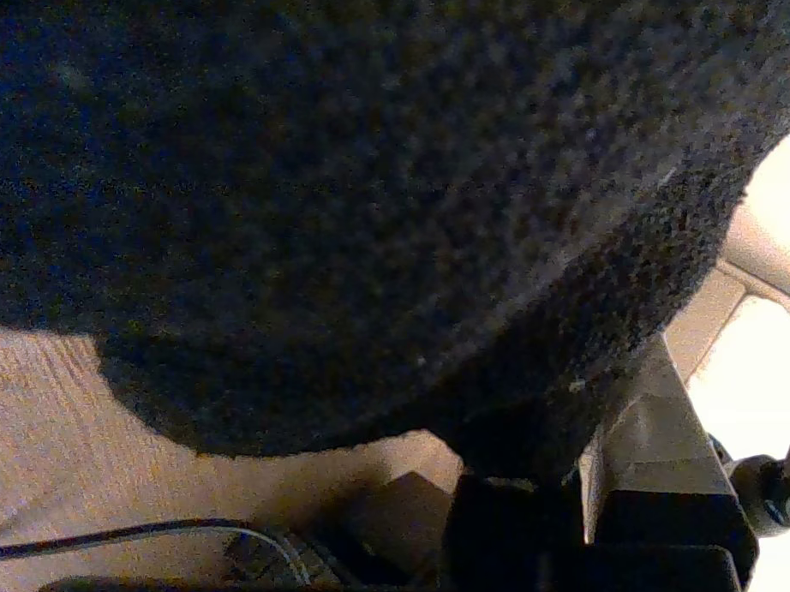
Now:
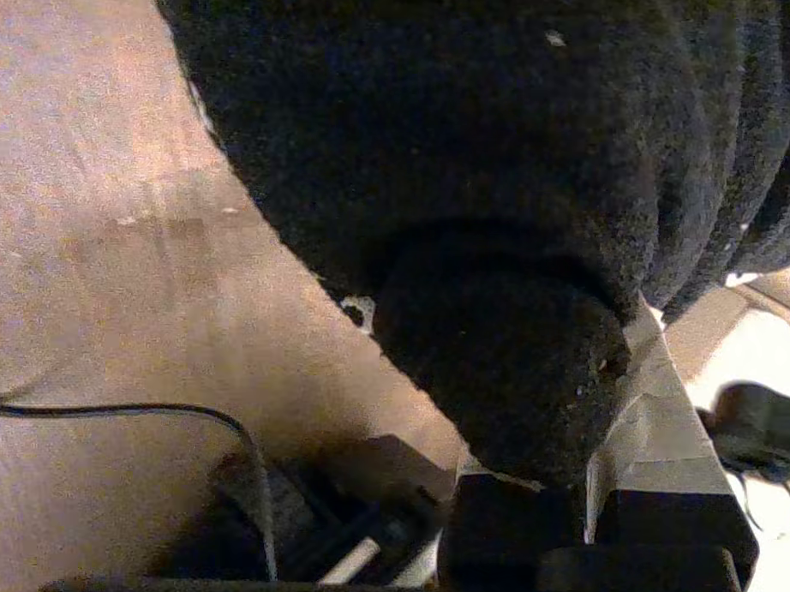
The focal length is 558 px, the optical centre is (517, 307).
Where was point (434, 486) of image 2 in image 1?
hidden
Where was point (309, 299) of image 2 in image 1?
hidden
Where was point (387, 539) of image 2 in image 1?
out of view
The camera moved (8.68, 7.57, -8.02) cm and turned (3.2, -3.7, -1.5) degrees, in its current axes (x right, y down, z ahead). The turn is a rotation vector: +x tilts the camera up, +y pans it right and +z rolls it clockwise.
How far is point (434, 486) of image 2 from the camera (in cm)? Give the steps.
Same point in image 1: hidden, so can't triangulate
Depth by eye ~ 68.0 cm
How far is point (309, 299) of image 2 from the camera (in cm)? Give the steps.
Same point in image 1: hidden, so can't triangulate
Depth by eye ~ 61.5 cm
